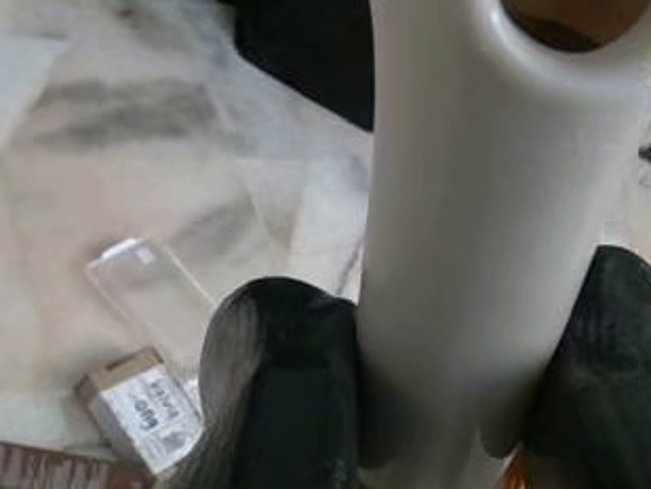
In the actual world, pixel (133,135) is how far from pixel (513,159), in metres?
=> 1.012 metres.
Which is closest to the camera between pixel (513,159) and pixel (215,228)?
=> Pixel (513,159).
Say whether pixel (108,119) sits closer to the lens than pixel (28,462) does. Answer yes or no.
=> No.
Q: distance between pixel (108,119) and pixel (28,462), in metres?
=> 0.446 metres.
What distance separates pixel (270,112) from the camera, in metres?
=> 1.201 metres.
